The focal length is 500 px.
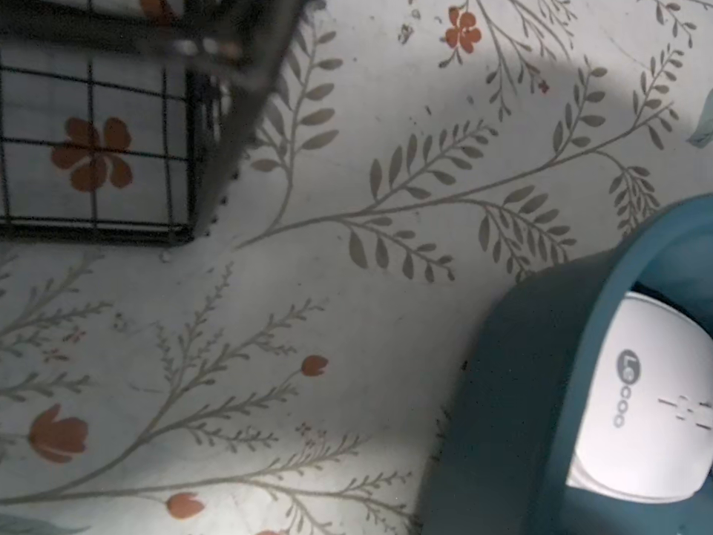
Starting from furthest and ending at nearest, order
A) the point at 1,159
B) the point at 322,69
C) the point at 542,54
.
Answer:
the point at 542,54, the point at 322,69, the point at 1,159

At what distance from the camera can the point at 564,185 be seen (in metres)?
0.165

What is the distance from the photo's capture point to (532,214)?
0.161 metres

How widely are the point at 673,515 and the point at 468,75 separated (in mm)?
158

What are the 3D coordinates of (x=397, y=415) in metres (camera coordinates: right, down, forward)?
(0.013, 0.041, 0.142)

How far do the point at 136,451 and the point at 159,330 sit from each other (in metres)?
0.027

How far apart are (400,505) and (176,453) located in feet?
0.203

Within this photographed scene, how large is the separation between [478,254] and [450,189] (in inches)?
0.81

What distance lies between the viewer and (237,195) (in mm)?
136

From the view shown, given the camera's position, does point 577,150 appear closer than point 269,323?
No

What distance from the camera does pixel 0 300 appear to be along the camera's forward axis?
12.0 centimetres

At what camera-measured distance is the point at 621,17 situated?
0.586 ft

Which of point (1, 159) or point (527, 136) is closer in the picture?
point (1, 159)

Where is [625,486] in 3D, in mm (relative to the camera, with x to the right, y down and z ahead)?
(80, 60, 132)

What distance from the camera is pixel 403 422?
14.2 centimetres

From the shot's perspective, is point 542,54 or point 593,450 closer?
point 593,450

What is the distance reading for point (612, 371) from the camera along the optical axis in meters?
0.132

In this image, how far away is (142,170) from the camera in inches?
5.10

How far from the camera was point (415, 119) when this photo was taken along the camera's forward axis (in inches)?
5.97

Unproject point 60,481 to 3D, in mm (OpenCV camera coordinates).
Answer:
(-65, 46, 119)

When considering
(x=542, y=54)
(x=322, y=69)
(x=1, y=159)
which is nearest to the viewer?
(x=1, y=159)

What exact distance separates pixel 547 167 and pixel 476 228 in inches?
1.37

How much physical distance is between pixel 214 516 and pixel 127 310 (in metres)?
0.052
